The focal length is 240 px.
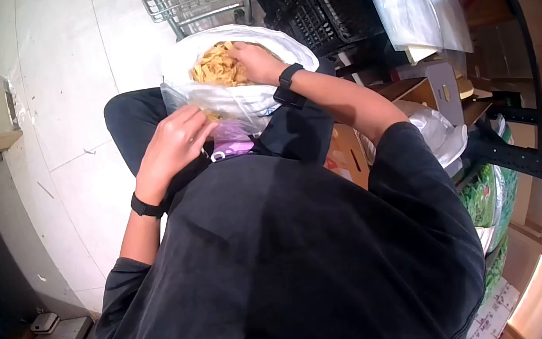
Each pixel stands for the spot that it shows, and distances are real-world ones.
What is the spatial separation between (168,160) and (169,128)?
4.9 cm

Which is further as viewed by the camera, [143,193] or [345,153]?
[345,153]

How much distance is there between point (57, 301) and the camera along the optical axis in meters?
0.996

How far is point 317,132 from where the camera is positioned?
59.4 cm

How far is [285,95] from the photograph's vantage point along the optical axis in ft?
1.612

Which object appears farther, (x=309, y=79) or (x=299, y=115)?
(x=299, y=115)

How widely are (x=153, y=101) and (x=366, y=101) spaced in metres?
0.548

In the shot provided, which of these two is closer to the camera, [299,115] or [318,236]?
[318,236]

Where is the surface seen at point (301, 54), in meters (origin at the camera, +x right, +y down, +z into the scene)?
(0.089, -0.288, 0.559)

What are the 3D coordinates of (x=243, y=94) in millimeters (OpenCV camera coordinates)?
(-58, -165, 514)

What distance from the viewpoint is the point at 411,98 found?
2.774ft

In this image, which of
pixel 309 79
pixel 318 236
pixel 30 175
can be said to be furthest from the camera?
pixel 30 175

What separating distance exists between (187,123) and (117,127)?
330mm

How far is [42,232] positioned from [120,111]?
1.197m

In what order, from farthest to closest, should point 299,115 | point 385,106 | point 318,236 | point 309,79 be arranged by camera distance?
point 299,115
point 309,79
point 385,106
point 318,236

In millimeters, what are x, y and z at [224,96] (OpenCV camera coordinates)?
(-101, -162, 509)

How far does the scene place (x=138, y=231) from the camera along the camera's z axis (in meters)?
0.355

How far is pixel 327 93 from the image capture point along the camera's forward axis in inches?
15.55

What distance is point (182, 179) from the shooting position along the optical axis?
0.538 metres

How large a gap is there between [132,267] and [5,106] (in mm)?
1374

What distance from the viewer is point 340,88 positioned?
1.203 ft

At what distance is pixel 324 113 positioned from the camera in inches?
20.98

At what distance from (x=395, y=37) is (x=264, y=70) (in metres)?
0.297
